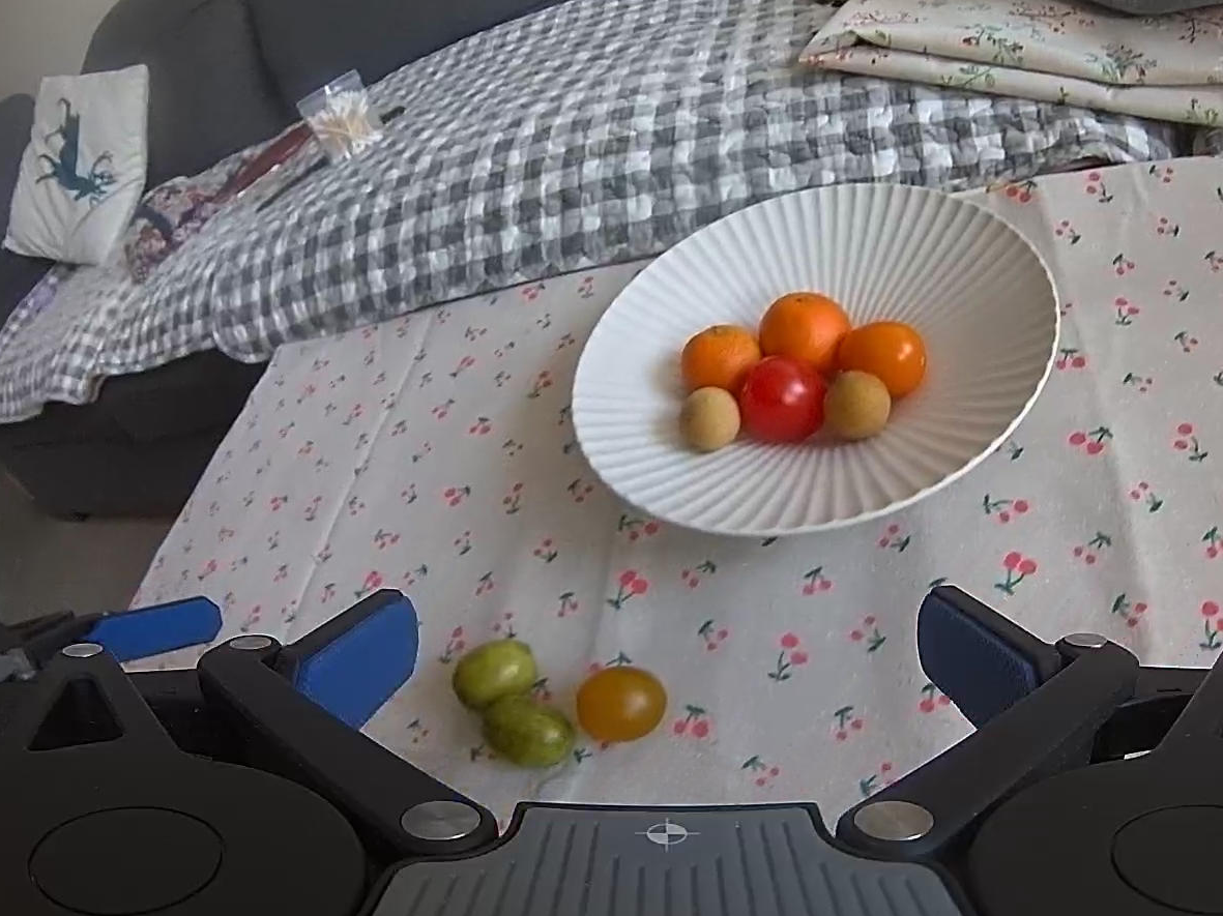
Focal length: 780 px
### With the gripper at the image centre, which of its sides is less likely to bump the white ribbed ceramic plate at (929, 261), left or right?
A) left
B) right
A) left

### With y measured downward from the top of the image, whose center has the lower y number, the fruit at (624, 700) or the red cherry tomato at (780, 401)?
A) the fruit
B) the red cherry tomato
B) the red cherry tomato

